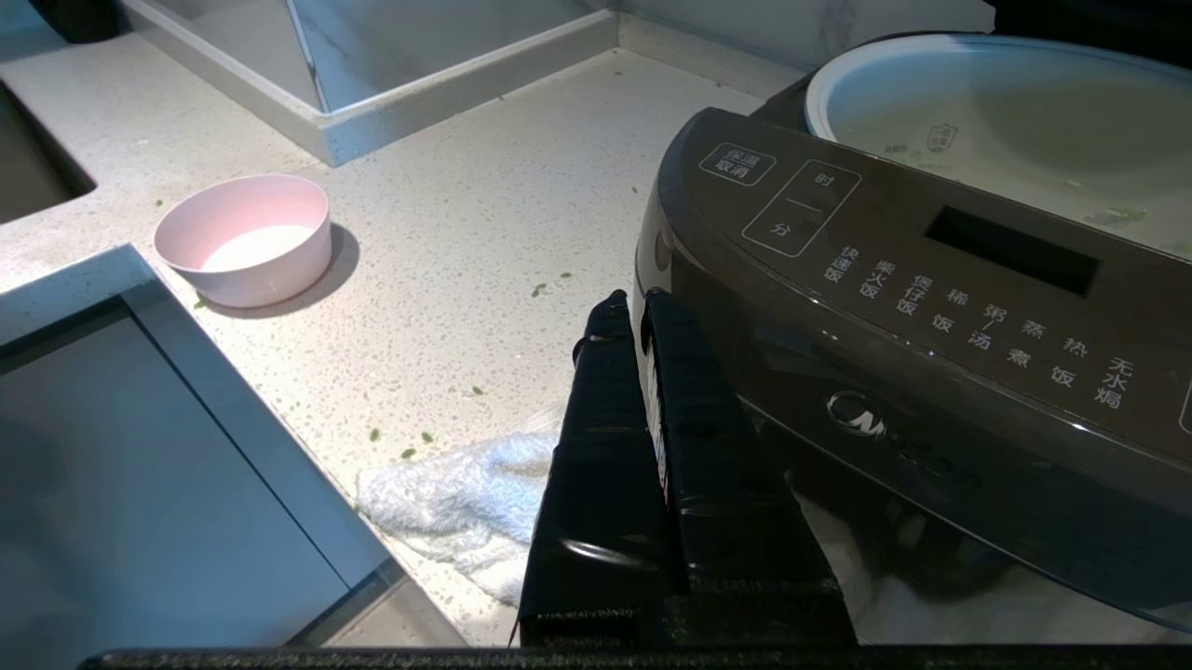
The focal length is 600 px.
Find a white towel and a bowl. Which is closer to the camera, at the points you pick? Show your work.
White towel: pixel (453, 503), depth: about 29.8 cm
Bowl: pixel (242, 238), depth: about 47.8 cm
Compare the depths: 29.8 < 47.8
Closer: white towel
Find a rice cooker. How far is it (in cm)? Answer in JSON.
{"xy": [916, 231], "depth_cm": 17.1}
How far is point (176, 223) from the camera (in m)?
0.435
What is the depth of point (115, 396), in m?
0.552
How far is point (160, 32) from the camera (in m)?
0.712
